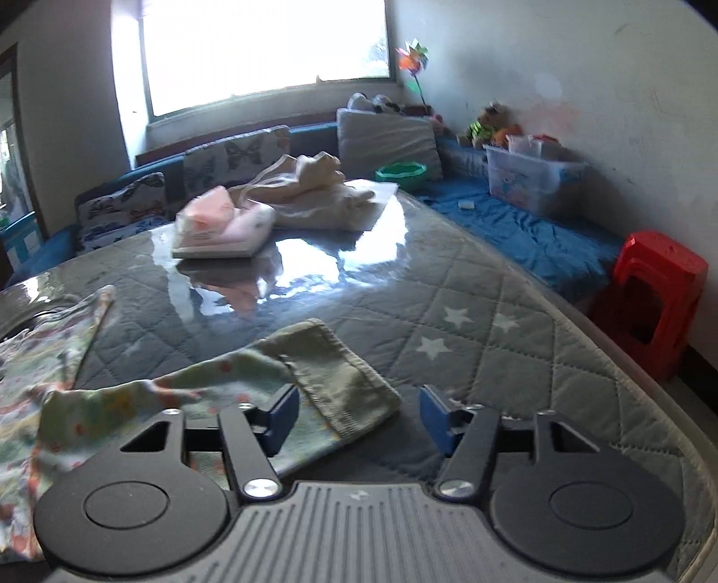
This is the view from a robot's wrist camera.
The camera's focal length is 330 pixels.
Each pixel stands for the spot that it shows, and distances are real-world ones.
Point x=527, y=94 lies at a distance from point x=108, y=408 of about 2.058 m.
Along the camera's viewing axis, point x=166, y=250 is 0.457 m out.
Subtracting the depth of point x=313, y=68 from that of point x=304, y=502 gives -2.349 m.
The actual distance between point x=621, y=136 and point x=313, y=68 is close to 2.548 m.
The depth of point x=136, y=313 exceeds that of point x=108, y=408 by 0.127 m.
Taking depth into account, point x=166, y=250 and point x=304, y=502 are 0.518 m apart.
